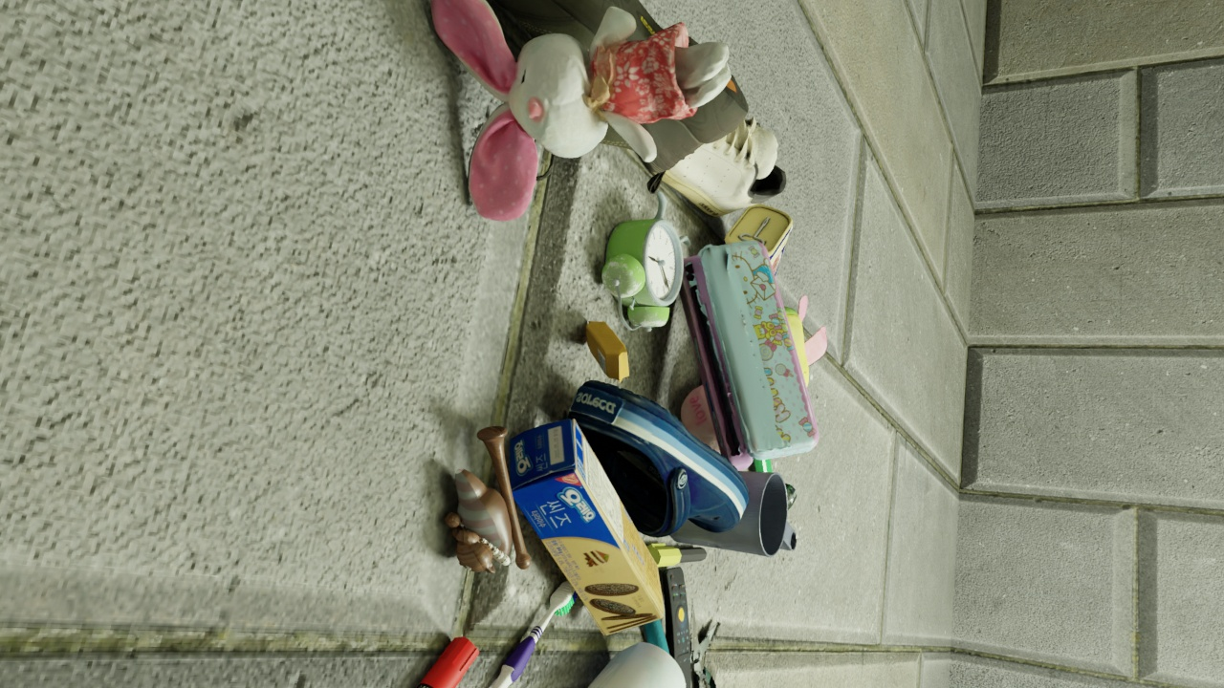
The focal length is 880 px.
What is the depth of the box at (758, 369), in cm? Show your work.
Edges: (715, 245), (773, 459)
Real size ≈ 21.5 cm
Apparent size = √((773 - 715)² + (459 - 245)²) = 222 px
Depth = focal length · real size / apparent size = 880 · 21.5 / 222 = 85.2 cm
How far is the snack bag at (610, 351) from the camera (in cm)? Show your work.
Edges: (590, 321), (626, 378)
Real size ≈ 5.5 cm
Apparent size = √((626 - 590)² + (378 - 321)²) = 67 px
Depth = focal length · real size / apparent size = 880 · 5.5 / 67 = 72.2 cm
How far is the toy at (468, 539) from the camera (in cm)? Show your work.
Edges: (494, 425), (521, 569)
Real size ≈ 10.0 cm
Apparent size = √((521 - 494)² + (569 - 425)²) = 147 px
Depth = focal length · real size / apparent size = 880 · 10.0 / 147 = 59.9 cm
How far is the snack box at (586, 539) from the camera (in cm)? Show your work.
Edges: (528, 430), (639, 626)
Real size ≈ 18.0 cm
Apparent size = √((639 - 528)² + (626 - 430)²) = 225 px
Depth = focal length · real size / apparent size = 880 · 18.0 / 225 = 70.4 cm
